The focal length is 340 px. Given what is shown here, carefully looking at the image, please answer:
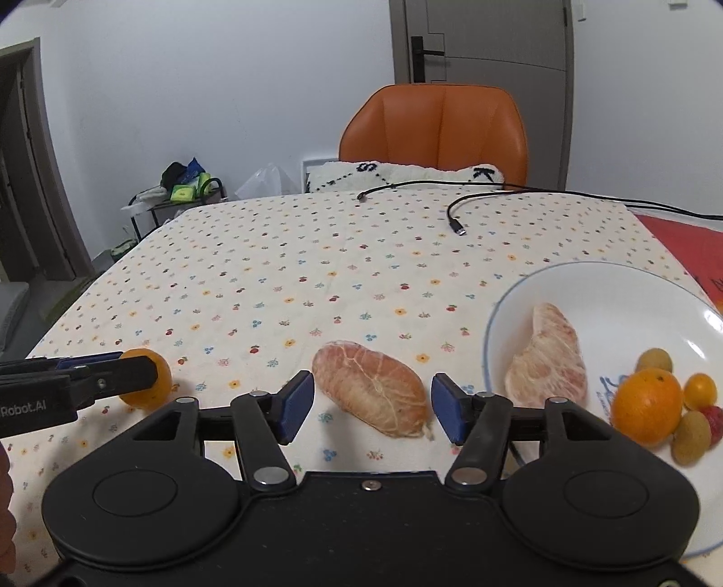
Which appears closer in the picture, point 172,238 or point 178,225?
point 172,238

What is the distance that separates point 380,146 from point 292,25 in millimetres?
1079

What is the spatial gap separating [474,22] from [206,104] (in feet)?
4.657

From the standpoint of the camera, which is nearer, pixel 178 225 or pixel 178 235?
pixel 178 235

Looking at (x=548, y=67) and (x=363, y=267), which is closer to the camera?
(x=363, y=267)

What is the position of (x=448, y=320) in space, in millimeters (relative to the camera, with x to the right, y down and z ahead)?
(53, 15, 229)

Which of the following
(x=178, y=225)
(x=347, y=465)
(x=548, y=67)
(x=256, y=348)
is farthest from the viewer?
(x=548, y=67)

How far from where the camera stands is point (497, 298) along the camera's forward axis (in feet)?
0.804

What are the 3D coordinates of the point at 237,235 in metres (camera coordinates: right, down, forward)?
(-0.163, -0.076, 0.382)

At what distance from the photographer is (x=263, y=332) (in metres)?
0.234

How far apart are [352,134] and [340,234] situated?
0.557 m

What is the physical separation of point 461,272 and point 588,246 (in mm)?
161

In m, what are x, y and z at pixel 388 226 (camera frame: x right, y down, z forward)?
(0.018, -0.078, 0.362)

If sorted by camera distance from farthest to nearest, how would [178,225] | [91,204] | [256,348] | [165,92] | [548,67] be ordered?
[91,204]
[165,92]
[548,67]
[178,225]
[256,348]

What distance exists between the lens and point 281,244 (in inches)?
13.74

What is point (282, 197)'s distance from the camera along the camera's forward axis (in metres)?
0.480

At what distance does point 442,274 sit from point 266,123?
162.6 cm

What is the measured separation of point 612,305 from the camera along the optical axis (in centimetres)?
19.4

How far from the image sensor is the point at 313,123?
4.923 ft

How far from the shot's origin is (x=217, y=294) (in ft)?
0.921

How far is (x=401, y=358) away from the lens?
20.3cm

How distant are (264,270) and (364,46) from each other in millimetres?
1481

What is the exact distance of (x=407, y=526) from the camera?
0.045 metres
